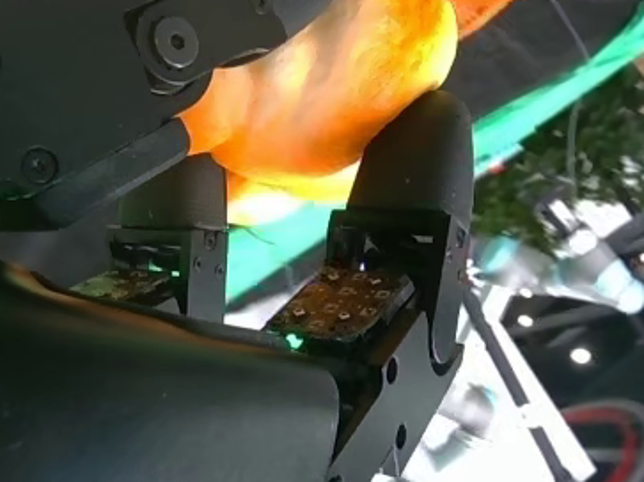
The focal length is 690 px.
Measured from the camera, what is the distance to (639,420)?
4377mm

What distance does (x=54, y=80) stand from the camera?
0.237 feet

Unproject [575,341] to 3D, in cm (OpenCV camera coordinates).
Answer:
(203.4, 80.2, 548.4)

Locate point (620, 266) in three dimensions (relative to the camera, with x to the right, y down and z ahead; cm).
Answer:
(59.7, 5.2, 135.7)

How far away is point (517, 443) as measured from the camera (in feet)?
7.399

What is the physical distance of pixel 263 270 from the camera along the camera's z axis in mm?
1179

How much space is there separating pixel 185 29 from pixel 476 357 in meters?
1.885

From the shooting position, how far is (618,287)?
1.363 metres

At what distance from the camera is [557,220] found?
1.344 meters

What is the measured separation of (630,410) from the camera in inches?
177.85

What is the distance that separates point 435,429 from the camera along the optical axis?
1874 mm

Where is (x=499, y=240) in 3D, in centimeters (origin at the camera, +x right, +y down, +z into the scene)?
(45.9, -0.3, 176.8)

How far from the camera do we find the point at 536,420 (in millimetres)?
1014
